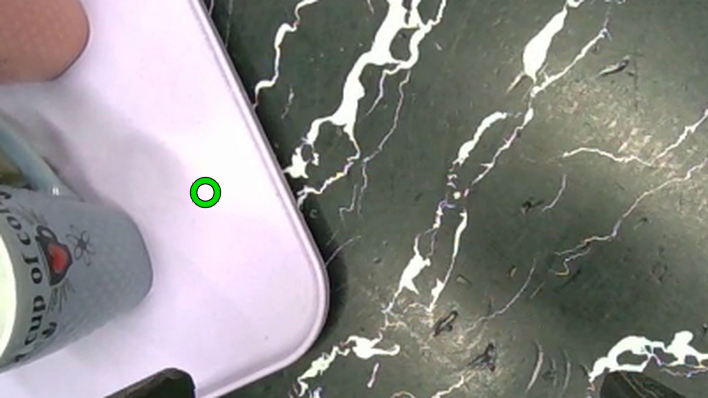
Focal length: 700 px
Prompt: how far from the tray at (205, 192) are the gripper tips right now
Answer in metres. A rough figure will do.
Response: Roughly 0.18 m.

